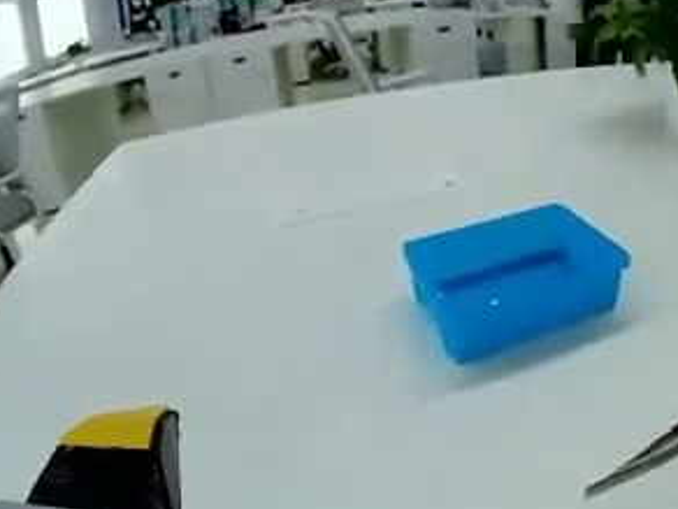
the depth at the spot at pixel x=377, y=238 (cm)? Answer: That's 55.9 centimetres.
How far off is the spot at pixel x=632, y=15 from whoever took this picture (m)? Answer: Somewhere near 0.604 metres.
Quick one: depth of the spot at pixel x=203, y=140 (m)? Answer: Its depth is about 1.006 metres.
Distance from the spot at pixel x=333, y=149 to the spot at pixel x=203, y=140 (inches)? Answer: About 13.4 inches.
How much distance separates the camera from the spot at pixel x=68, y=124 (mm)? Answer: 2763 millimetres from the camera.
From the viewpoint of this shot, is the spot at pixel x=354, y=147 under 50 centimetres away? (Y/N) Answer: N
